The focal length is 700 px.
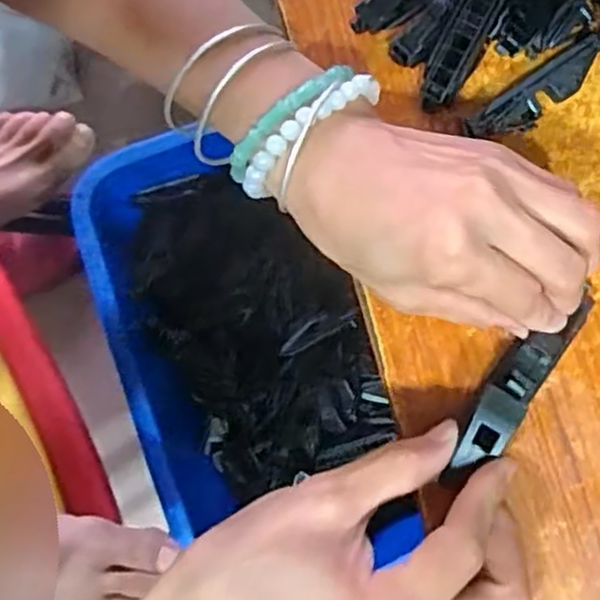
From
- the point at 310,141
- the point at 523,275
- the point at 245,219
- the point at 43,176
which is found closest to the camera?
the point at 523,275

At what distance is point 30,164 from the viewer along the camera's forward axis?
0.575 m

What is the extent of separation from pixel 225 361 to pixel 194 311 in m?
0.054

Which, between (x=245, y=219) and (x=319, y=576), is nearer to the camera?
(x=319, y=576)

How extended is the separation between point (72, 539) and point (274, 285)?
0.863 feet

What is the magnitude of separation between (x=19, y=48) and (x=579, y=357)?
904 mm

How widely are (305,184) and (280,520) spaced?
113mm

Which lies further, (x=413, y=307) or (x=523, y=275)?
(x=413, y=307)

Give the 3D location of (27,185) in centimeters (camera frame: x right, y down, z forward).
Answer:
(-19.4, -9.1, 57.2)

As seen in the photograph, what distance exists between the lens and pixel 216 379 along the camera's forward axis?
687 mm

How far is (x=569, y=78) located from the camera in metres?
0.288

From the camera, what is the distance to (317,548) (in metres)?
0.250

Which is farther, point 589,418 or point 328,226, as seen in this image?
point 589,418

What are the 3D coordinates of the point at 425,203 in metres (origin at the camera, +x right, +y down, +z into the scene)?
(0.042, -0.032, 0.231)

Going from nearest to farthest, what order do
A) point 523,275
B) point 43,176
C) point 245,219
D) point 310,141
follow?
1. point 523,275
2. point 310,141
3. point 43,176
4. point 245,219

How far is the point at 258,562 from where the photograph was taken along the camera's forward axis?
0.255 metres

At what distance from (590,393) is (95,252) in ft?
1.551

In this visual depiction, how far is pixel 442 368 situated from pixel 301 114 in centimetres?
12.2

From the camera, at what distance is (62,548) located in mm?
510

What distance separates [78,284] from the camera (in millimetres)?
944

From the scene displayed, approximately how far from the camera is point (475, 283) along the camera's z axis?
236mm

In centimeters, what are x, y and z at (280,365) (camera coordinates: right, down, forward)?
(-1.2, 5.3, 68.2)

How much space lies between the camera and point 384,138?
10.12 inches
